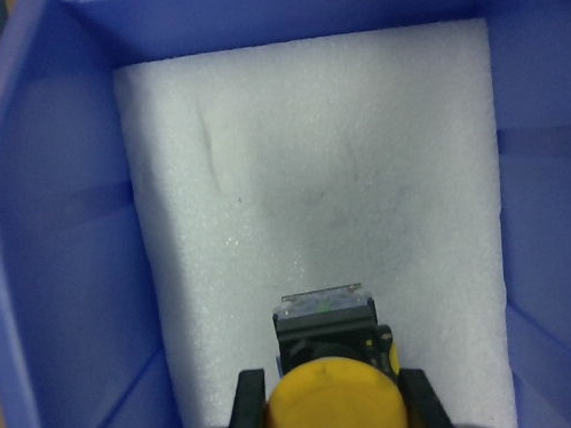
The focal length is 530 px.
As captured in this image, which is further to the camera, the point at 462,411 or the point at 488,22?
the point at 462,411

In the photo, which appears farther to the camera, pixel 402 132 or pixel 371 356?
pixel 402 132

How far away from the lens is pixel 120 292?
226mm

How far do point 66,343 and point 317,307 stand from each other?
8.5 cm

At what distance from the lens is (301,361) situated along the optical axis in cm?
16.5

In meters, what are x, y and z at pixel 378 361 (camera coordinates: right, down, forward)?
(0.029, 0.045, 0.164)

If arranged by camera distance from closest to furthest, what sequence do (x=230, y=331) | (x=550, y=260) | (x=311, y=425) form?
1. (x=311, y=425)
2. (x=550, y=260)
3. (x=230, y=331)

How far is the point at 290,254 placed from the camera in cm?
25.3

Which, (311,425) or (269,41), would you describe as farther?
(269,41)

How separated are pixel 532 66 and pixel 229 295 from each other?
164 mm

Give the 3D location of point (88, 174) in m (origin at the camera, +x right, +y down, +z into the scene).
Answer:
(-0.078, -0.016, 0.211)

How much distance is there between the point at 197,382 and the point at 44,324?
113 mm

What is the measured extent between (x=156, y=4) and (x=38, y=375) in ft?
0.468

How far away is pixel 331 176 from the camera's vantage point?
0.814 ft

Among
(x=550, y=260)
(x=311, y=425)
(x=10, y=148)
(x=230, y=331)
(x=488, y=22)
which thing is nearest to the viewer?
(x=311, y=425)

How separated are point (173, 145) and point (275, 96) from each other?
0.053 m

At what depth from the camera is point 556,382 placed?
0.212m

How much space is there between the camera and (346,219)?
0.250 meters

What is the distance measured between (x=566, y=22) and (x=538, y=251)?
90mm

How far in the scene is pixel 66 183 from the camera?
192mm

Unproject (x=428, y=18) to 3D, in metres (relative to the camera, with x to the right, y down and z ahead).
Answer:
(0.064, -0.087, 0.237)

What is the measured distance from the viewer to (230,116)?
0.246 m

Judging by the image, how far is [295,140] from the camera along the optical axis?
0.246m
